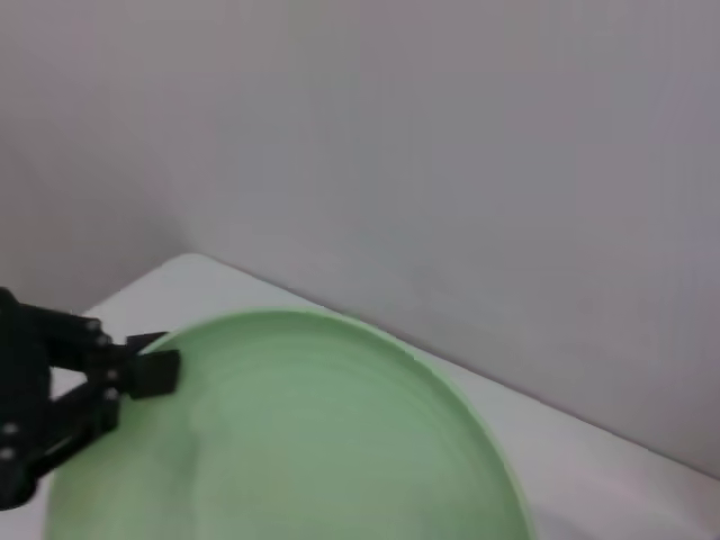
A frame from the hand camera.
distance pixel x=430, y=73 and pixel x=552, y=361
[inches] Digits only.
7.7

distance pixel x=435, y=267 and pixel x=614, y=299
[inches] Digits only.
4.5

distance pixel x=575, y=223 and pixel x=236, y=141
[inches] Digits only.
9.7

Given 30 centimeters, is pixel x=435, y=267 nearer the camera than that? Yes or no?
No

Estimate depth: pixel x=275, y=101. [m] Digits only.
0.436

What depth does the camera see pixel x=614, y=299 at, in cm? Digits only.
37.4

